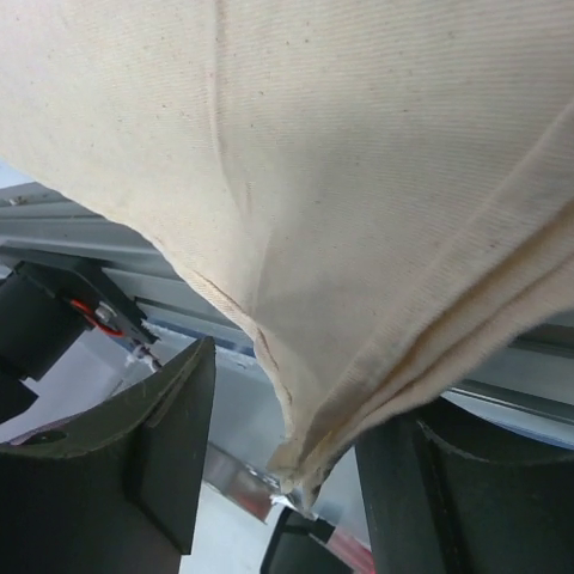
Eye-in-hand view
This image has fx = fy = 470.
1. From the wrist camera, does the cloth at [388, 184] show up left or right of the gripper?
right
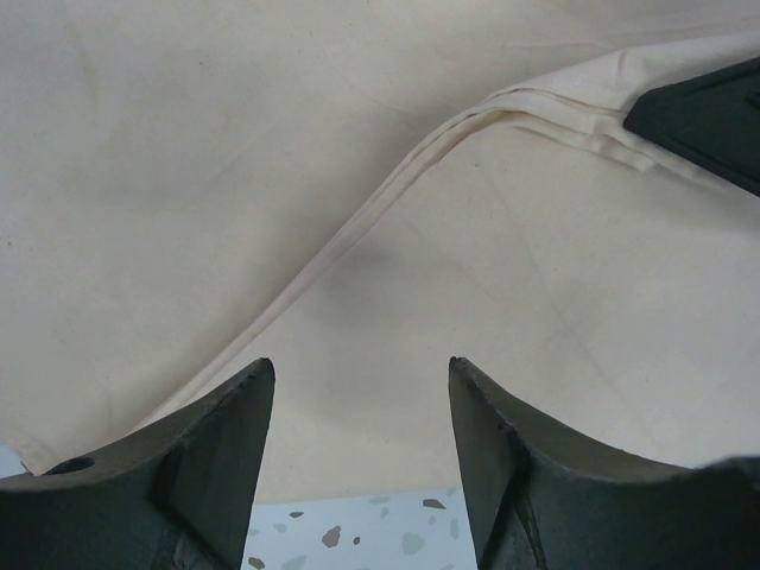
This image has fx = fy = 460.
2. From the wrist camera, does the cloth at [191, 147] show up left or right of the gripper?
left
